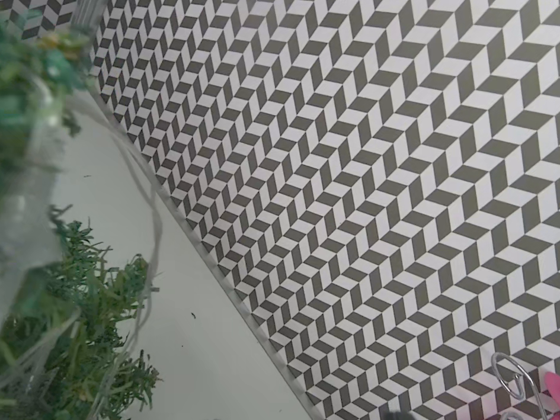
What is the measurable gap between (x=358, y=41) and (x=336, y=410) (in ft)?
1.520

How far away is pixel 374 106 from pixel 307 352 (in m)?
0.334

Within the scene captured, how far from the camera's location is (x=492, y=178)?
0.432 metres

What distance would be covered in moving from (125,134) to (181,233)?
0.198 m

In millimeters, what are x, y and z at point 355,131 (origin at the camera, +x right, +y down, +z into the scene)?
(95, -91, 498)

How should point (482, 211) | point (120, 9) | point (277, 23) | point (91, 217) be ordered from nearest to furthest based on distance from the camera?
point (482, 211), point (277, 23), point (91, 217), point (120, 9)

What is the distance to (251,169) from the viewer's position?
58.6cm

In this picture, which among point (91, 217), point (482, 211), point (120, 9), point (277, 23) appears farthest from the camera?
point (120, 9)

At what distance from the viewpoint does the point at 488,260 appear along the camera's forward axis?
0.446 m

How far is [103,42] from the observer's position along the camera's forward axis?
71.9 centimetres

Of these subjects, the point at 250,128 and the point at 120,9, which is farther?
the point at 120,9

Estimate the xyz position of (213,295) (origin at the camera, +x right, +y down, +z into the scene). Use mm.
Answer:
(-111, 135, 665)

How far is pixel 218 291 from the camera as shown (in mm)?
676

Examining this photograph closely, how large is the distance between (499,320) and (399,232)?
0.139 m

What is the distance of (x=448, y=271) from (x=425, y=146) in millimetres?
139

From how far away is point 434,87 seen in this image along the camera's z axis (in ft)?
1.465

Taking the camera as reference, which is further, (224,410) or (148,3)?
(148,3)

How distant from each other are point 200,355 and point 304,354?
154 mm

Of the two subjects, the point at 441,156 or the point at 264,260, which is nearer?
the point at 441,156

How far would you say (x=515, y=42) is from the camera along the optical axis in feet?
1.323

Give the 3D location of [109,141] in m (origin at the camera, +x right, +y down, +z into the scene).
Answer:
(-0.310, -0.117, 0.722)

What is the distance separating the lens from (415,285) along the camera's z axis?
0.491 metres

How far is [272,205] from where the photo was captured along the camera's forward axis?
577mm
